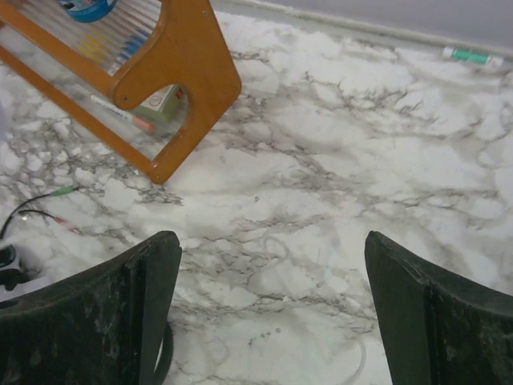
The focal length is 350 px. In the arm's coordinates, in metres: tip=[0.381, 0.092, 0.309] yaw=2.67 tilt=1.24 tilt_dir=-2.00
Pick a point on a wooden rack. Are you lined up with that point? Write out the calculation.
Wooden rack: at (183, 58)
Spot straight below the gripper: (307, 295)
Error right in the image ≈ -0.124 m
Error up in the image ≈ 0.245 m
Image right, in the arm's axes = (cos(yaw), sin(yaw)) = (cos(2.67), sin(2.67)) = (-0.891, 0.454)
Image up, in the arm's axes = (-sin(yaw), cos(yaw)) = (-0.454, -0.891)
Move = error right × image right + error up × image up = -0.124 × (-0.891, 0.454) + 0.245 × (-0.454, -0.891) = (-0.001, -0.275) m
Goal = tip + move = (0.381, 0.092) + (-0.001, -0.275) = (0.380, -0.183) m
Distance to move = √((-0.001)² + (-0.275)²) = 0.275 m
Lined up (within 0.02 m)? 0.275 ≥ 0.02, so no
